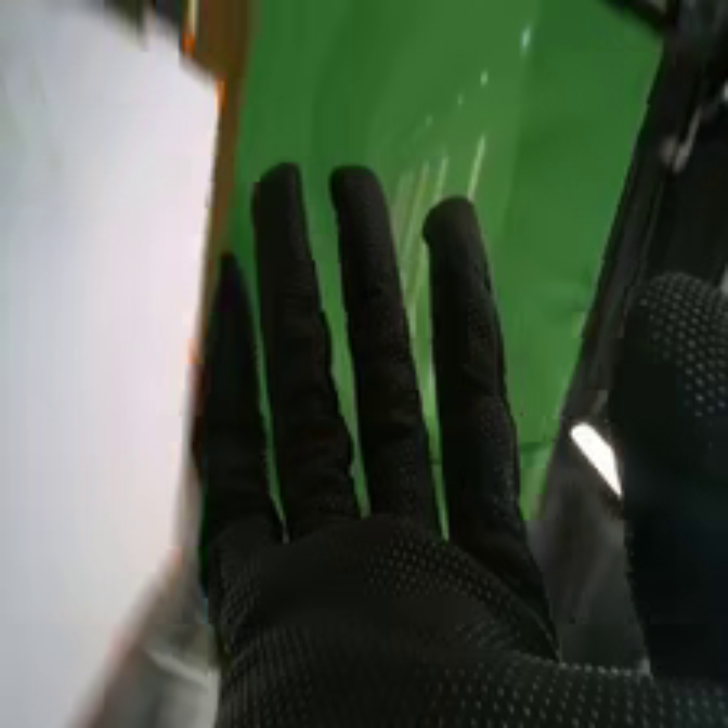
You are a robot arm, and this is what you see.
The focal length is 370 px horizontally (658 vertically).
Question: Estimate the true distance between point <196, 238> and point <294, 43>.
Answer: 0.90 metres.

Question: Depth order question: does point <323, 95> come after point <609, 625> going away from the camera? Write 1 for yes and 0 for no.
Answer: 0

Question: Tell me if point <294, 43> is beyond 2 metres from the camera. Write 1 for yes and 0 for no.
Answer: 0

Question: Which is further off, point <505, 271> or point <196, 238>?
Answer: Point <505, 271>.

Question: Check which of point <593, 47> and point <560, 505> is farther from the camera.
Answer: Point <560, 505>.

